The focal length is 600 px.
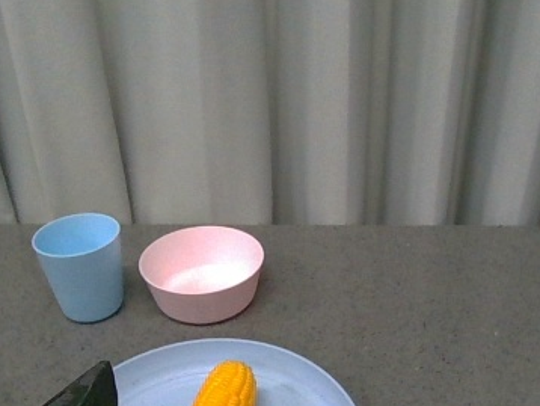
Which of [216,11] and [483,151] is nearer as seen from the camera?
[216,11]

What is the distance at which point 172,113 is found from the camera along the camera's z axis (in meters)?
0.67

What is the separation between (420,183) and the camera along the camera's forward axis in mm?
705

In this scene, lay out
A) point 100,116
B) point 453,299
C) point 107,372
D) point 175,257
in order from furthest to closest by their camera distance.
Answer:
point 100,116
point 175,257
point 453,299
point 107,372

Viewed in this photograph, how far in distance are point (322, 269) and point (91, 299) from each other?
0.767ft

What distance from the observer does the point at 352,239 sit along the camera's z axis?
2.270 ft

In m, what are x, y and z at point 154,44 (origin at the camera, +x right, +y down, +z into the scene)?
(-0.118, -0.163, 0.637)

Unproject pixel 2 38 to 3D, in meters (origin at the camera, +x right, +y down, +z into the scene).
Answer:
(-0.279, -0.171, 0.651)

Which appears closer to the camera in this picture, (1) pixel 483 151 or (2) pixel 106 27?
(2) pixel 106 27

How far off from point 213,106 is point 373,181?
214 millimetres

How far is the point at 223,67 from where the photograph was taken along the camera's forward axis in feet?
2.08

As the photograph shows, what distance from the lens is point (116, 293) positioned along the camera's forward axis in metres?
0.57

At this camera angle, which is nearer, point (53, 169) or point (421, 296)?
point (421, 296)

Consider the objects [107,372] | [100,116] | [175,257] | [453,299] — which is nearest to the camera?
[107,372]

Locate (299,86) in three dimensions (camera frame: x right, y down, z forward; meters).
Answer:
(0.033, -0.126, 0.666)

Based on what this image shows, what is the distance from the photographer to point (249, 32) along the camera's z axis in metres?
0.63

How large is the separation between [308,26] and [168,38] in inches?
5.68

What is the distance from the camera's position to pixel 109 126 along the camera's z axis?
68.3 cm

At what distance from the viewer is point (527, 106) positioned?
65.3 centimetres

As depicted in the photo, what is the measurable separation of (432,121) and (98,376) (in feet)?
2.05

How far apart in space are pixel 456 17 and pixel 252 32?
0.21 metres

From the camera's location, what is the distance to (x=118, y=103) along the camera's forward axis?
0.68 m

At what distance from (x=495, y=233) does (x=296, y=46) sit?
12.35 inches
